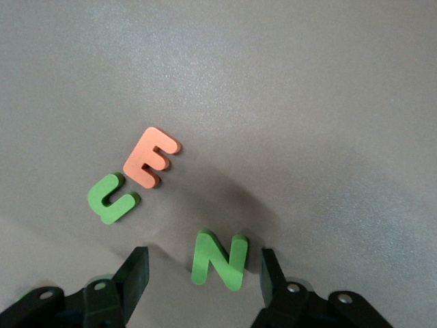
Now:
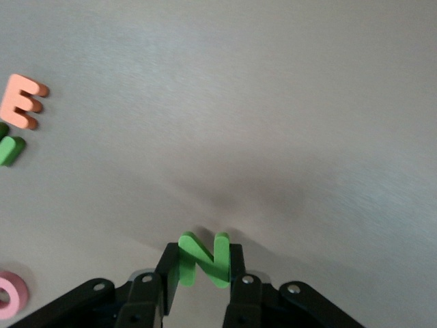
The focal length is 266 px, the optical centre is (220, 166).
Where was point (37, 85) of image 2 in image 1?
[176, 144]
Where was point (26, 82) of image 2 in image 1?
[164, 138]
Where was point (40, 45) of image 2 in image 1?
[184, 97]
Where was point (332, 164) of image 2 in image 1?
out of view
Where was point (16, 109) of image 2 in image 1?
[144, 165]
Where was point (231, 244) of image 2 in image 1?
on the gripper
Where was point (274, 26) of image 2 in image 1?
out of view
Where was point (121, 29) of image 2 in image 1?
[283, 97]
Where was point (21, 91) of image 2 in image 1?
[155, 148]
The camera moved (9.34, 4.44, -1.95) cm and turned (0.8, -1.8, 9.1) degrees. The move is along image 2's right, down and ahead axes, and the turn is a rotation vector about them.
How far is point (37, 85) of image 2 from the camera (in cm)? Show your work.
Match in image 1: (176, 144)
Lens distortion: small
Without the rotation = (176, 144) rotated by (-0.8, 1.8, -9.1) degrees = (182, 154)
Shift in x = 182 - 37 = 145 px
Pixels from centre = 182 - 220 = -38 px
Depth = (focal length * move right - pixels from centre * move ahead) / shift = (266 * 9.34 - (-38) * (-1.95)) / 145 = (2484.44 - 74.1) / 145 = 2410.34 / 145 = 16.6 cm
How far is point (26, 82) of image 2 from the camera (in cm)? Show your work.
Match in image 1: (164, 138)
Lens distortion: small
Without the rotation = (164, 138) rotated by (-0.8, 1.8, -9.1) degrees = (169, 150)
Shift in x = 169 - 26 = 143 px
Pixels from centre = 169 - 220 = -51 px
Depth = (focal length * move right - pixels from centre * move ahead) / shift = (266 * 9.34 - (-51) * (-1.95)) / 143 = (2484.44 - 99.45) / 143 = 2384.99 / 143 = 16.7 cm
